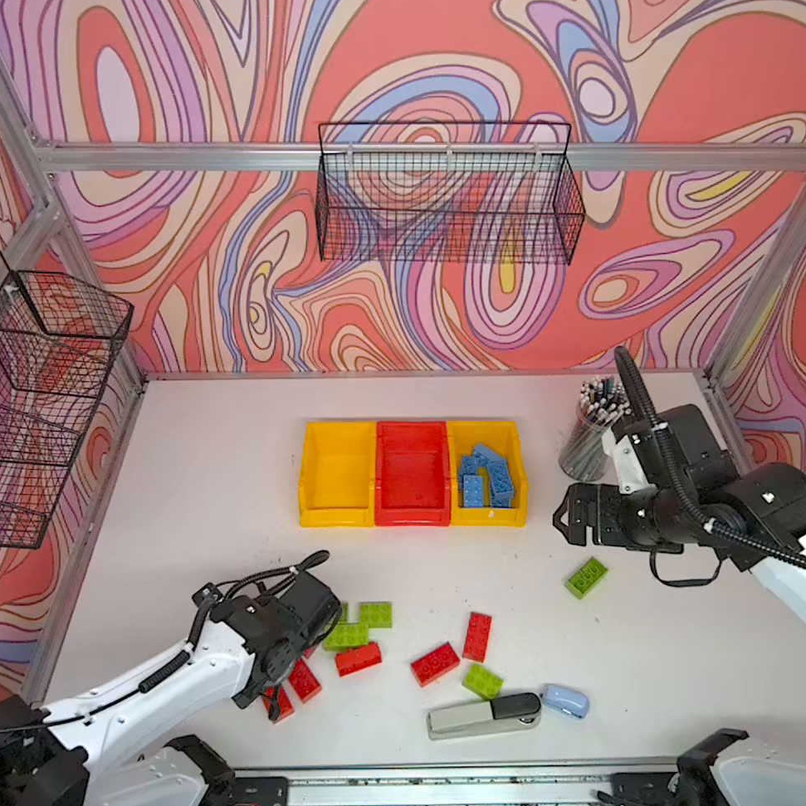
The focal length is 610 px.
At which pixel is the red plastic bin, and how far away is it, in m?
(413, 466), 1.080 m
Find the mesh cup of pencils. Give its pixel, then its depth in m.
(602, 404), 0.953 m
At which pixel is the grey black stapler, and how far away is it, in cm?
(506, 711), 78.4 cm
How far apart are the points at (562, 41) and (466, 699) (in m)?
0.922
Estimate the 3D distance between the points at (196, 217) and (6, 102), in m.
0.288
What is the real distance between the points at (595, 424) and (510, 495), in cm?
17.9
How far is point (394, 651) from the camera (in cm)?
87.7
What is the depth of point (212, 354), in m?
1.251
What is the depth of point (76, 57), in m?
0.840
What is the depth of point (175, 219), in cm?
102.8
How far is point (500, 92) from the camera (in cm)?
89.7
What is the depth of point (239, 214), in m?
1.026
